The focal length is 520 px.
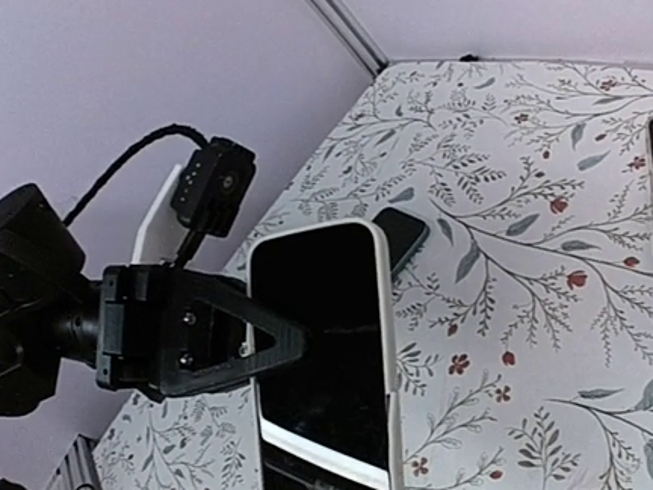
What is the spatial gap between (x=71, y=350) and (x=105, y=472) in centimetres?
38.2

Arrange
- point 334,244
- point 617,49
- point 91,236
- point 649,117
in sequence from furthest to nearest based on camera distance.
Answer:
1. point 91,236
2. point 617,49
3. point 649,117
4. point 334,244

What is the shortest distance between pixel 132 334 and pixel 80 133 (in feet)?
1.489

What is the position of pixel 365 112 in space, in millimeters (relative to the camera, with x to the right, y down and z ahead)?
(51, -178, 677)

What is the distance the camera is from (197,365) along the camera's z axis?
251mm

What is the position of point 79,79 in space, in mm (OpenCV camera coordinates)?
(-311, -211, 578)

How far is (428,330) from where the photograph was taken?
39.5 centimetres

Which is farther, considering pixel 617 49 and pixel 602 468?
pixel 617 49

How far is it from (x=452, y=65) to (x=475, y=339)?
1.272ft

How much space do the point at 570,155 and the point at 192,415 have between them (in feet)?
1.507

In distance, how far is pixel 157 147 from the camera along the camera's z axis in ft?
2.146

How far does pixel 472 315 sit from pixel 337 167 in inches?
12.46

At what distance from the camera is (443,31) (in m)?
0.610

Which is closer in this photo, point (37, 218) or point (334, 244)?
point (334, 244)

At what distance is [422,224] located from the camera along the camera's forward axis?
1.518 feet

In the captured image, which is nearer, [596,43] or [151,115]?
[596,43]

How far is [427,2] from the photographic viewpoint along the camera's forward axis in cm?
58.4

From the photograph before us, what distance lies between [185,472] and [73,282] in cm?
28.6

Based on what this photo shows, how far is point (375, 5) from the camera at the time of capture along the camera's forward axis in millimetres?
660

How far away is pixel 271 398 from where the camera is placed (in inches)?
9.60

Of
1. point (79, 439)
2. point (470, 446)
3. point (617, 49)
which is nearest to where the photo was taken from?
point (470, 446)

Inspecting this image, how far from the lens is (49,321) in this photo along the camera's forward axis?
11.61 inches

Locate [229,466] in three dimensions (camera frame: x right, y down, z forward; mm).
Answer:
(-93, 206, 447)
